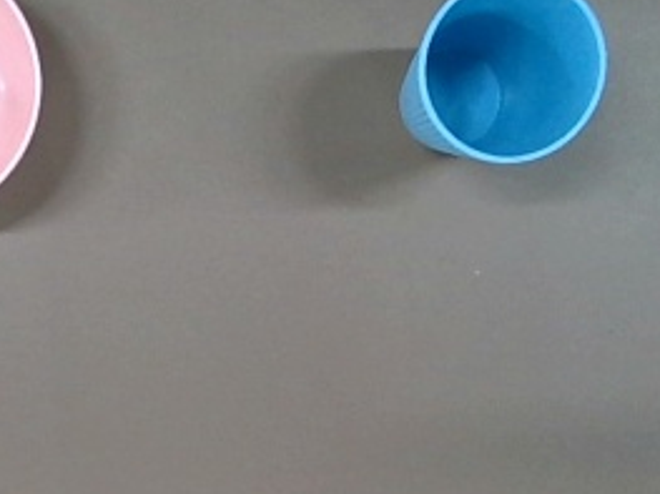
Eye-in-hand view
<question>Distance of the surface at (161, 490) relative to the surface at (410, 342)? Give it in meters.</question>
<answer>0.167</answer>
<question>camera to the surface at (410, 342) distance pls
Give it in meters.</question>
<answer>0.569</answer>
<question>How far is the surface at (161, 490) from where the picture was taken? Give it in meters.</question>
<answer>0.551</answer>
